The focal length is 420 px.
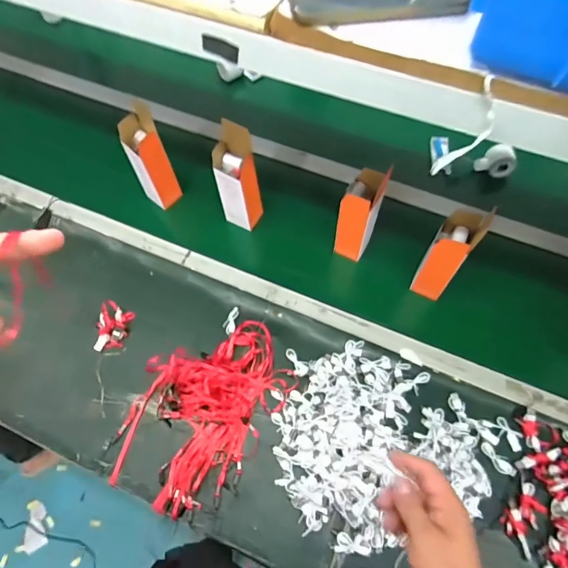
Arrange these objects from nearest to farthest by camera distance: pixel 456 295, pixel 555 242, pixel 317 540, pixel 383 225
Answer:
pixel 317 540 → pixel 383 225 → pixel 555 242 → pixel 456 295

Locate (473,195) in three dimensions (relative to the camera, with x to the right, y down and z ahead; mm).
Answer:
(458, -213, 1021)

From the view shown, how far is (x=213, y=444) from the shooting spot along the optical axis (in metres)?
0.723

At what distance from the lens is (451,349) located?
61.21 inches

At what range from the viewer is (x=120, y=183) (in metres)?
1.134

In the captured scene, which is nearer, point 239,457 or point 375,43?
point 375,43

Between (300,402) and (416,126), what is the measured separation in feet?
2.386

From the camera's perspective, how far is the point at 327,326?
0.826m

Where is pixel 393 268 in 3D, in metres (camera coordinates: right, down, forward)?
(0.294, -0.043, 1.130)

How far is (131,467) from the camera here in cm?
71.9

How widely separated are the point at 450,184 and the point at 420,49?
0.734 m

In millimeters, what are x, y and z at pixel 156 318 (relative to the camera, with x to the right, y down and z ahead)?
(-252, 68, 834)

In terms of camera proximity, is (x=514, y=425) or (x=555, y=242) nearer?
(x=514, y=425)

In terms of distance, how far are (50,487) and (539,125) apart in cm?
164.2

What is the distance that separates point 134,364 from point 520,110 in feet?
2.398

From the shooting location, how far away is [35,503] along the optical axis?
1.375 metres

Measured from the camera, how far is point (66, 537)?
1346 millimetres

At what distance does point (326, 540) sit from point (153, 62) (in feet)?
3.976

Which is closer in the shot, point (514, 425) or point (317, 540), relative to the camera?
point (317, 540)

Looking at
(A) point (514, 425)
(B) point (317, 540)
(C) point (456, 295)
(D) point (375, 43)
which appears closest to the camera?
(D) point (375, 43)

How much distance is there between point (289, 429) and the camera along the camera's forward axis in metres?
0.725

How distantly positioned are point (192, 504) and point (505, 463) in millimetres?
521

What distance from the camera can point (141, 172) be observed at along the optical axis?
0.882m
